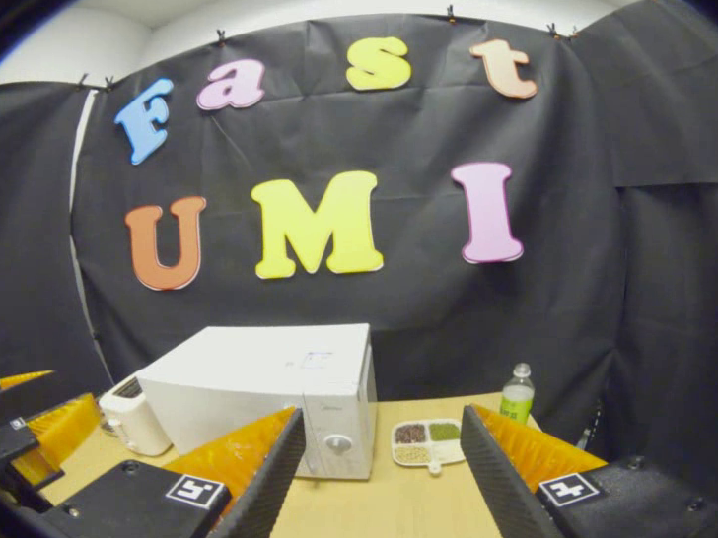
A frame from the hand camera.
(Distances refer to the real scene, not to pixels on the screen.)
How far would I have to move to get from the spot at pixel [435, 265] to the spot at pixel [114, 213] in a straight line?
Approx. 1103 mm.

Depth reading at the spot at pixel [410, 323]?
Approx. 844 mm.

How far is the spot at pixel [410, 323] away from the spot at pixel [137, 156]?
Approx. 1106 mm.

So how far is the spot at pixel [302, 399] from the spot at pixel [474, 100]?
Approx. 953 mm.

In terms of depth, which comes first from the camera: the spot at pixel [114, 213] or the spot at pixel [302, 399]?
The spot at pixel [302, 399].

Where along the depth axis is the spot at pixel [591, 164], counting from the camera?
Approx. 711 mm.

What's the z-distance of the spot at pixel [137, 156] from the camera?
Approx. 824 mm.

What distance separates the spot at pixel [474, 100] from the camera?
Approx. 763 mm.

